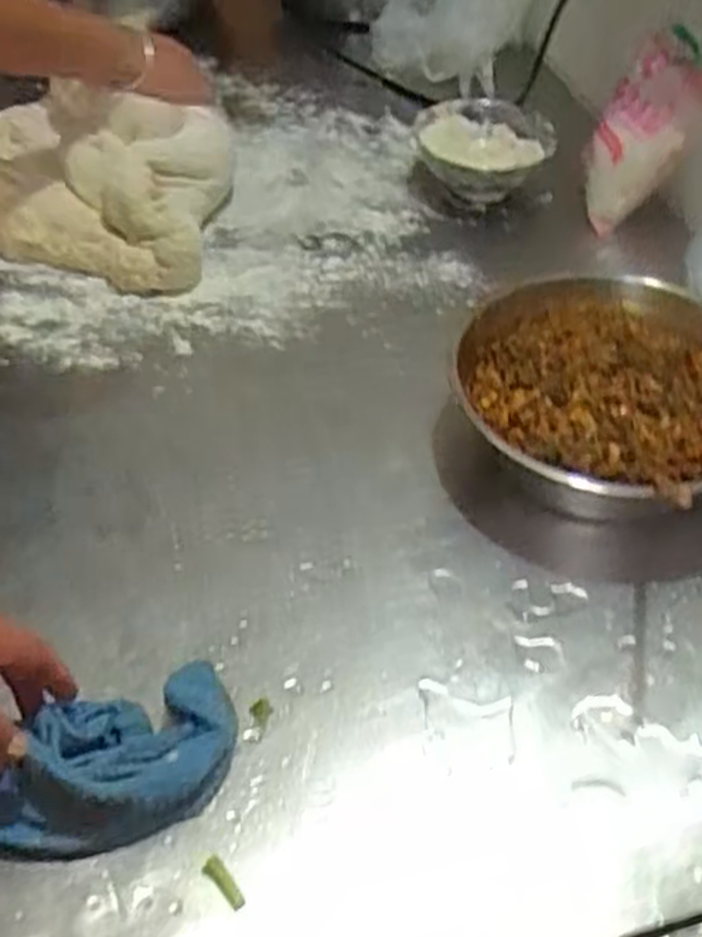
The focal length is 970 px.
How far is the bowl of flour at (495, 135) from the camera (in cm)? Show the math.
Opposite edges: (415, 145), (556, 145)
True span ≈ 15.0 cm
Span in the image = 556 - 415 = 141 px
Depth = focal length * true span / span in the image = 970 * 15.0 / 141 = 103.2 cm
